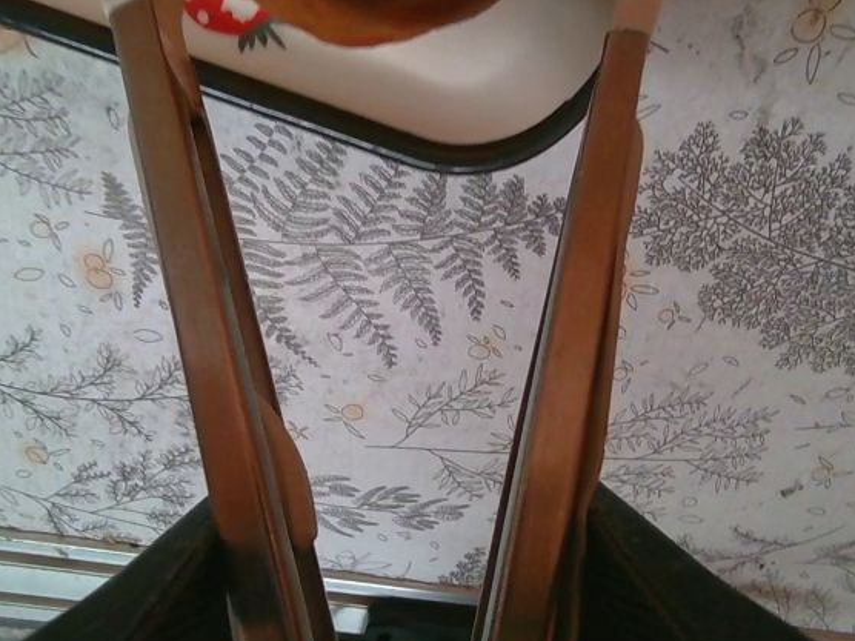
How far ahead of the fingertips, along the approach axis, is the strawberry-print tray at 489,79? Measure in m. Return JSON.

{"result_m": 0.112}

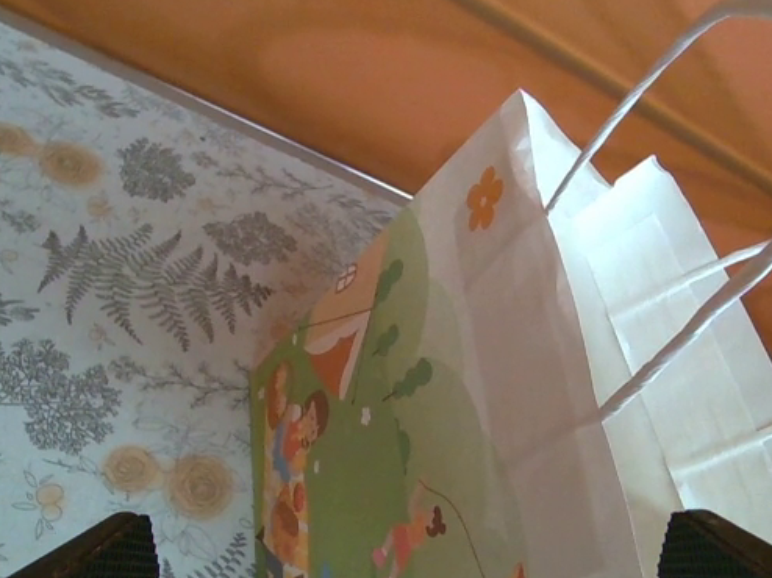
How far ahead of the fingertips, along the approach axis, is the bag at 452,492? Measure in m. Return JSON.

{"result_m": 0.102}

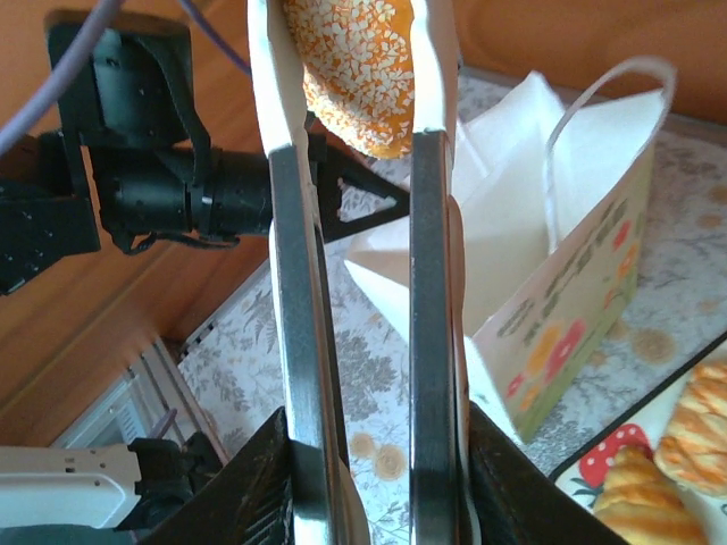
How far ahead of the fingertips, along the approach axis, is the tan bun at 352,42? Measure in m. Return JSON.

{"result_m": 0.056}

